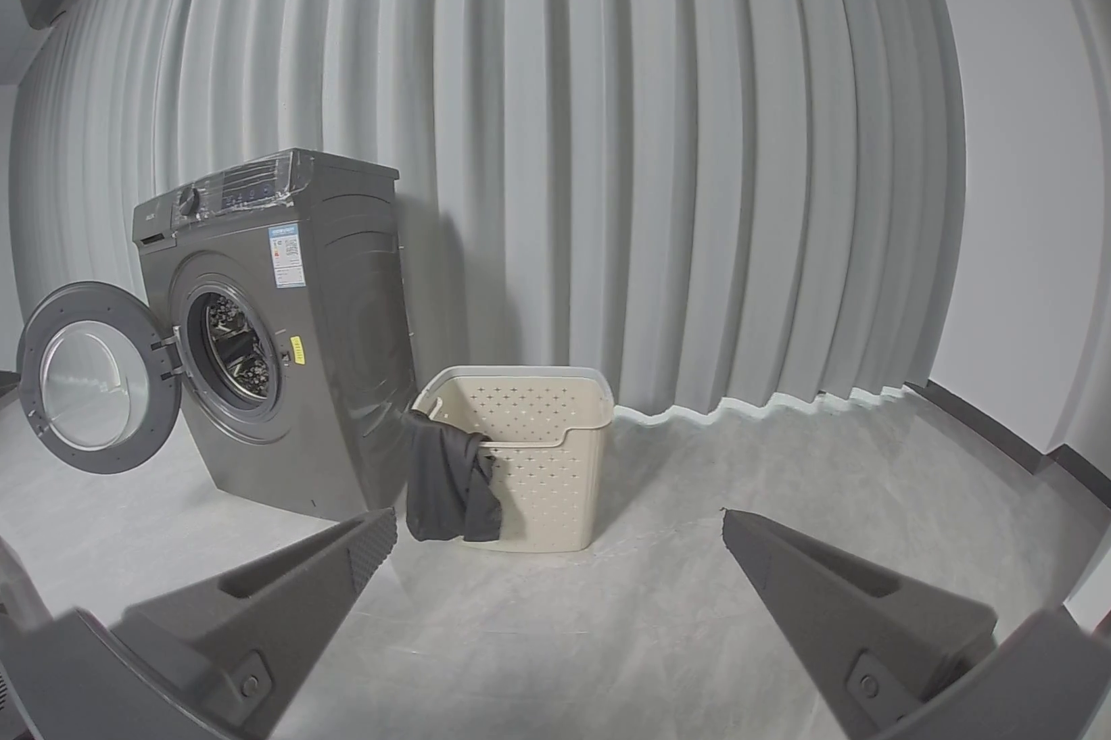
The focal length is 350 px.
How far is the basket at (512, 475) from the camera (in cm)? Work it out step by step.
True size: about 42.2 cm
Endpoints: (511, 551), (514, 367)
Apparent size = sqrt((514 - 511)^2 + (551 - 367)^2) = 184 px
Depth = focal length * true size / apparent size = 350 * 42.2 / 184 = 80.3 cm
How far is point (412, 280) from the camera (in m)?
1.065
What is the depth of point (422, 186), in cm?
100.9
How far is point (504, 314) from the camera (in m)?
1.158
